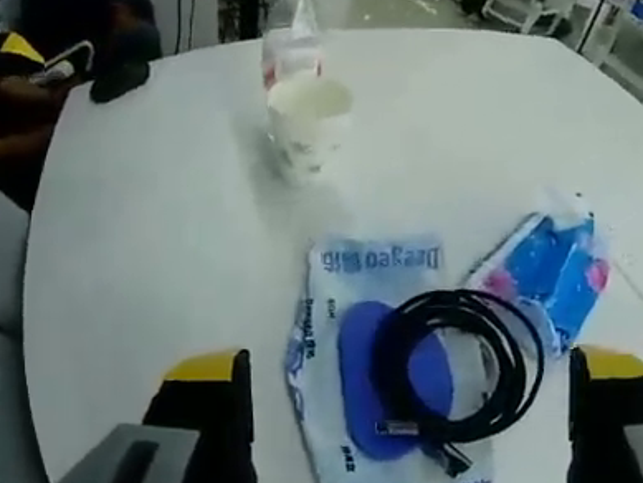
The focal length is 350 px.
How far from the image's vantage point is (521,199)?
32.4cm

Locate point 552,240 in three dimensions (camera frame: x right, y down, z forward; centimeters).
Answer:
(21.1, 0.4, 27.2)

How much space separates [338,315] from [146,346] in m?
0.148

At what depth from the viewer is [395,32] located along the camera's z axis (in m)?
0.570

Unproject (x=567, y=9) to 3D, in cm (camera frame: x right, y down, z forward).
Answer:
(223.1, -223.1, 215.0)

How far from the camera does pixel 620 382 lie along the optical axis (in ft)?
0.213

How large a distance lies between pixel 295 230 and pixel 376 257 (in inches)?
2.96

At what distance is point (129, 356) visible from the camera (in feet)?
0.738

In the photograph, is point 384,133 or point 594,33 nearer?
point 384,133

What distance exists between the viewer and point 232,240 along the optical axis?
28.8cm

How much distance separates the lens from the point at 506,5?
194.9 cm

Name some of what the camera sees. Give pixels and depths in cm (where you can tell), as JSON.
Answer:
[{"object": "paper cup", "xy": [308, 124], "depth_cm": 26.1}, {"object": "coiled black cable", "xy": [460, 368]}]

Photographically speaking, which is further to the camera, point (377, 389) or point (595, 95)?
point (595, 95)

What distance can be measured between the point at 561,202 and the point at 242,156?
0.355 metres

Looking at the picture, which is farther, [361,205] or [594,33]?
[594,33]

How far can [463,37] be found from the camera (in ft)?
1.956

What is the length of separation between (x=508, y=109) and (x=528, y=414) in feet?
1.379

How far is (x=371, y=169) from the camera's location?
34.2cm
